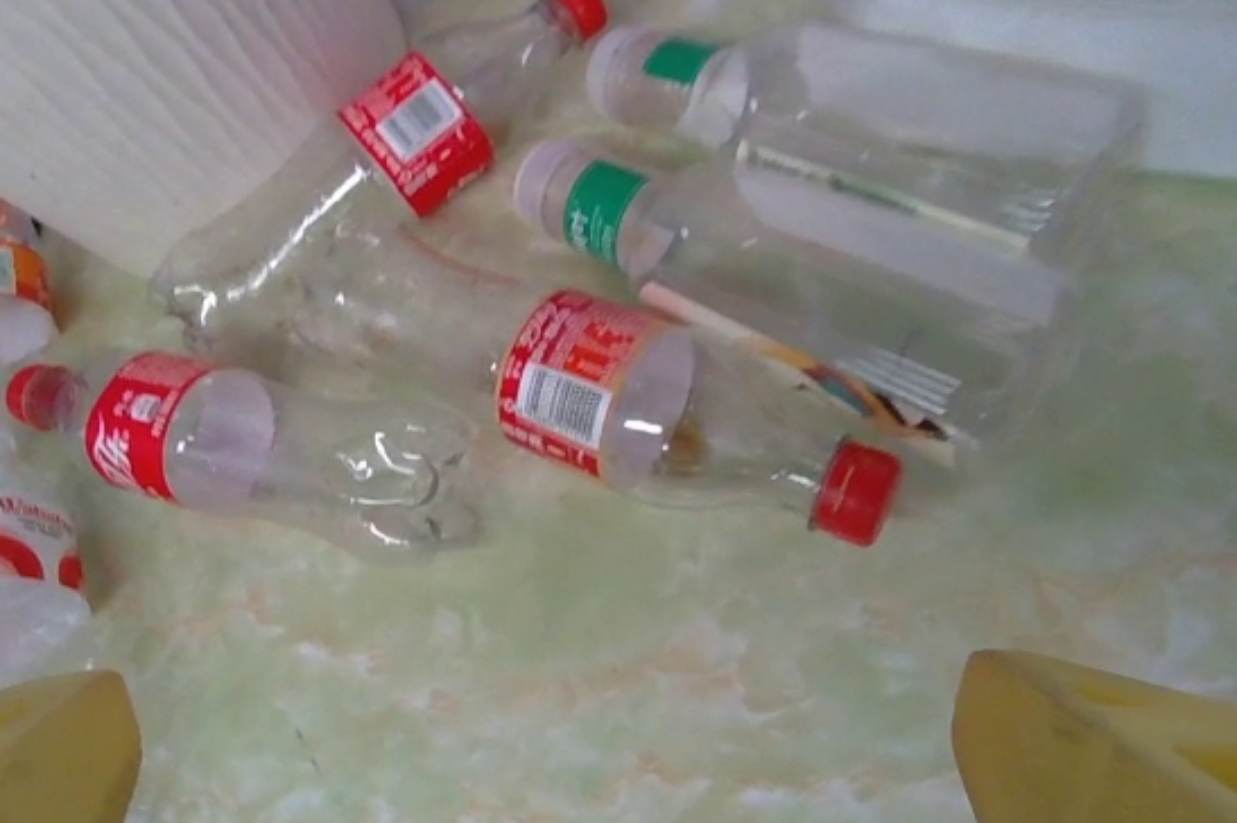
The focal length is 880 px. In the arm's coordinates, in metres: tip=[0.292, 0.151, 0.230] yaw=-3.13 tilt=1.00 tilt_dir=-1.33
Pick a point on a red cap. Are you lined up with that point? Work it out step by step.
Red cap: pixel (864, 473)
Going straight down, the gripper lands at: (789, 807)
Gap right in the picture ~ 0.041 m
Gap up in the picture ~ 0.086 m
Picture right, in the arm's axes = (cos(yaw), sin(yaw)) = (cos(-3.13), sin(-3.13)) = (-1.000, -0.012)
Picture up, in the arm's axes = (-sin(yaw), cos(yaw)) = (0.012, -1.000)
Move = gap right * picture right + gap up * picture up = 0.041 * (-1.000, -0.012) + 0.086 * (0.012, -1.000) = (-0.040, -0.086) m
New position = tip + move = (0.292, 0.151) + (-0.040, -0.086) = (0.252, 0.065) m
Length of the move = sqrt((-0.040)**2 + (-0.086)**2) = 0.095 m
Lined up (within 0.02 m)? 0.095 >= 0.02, so no
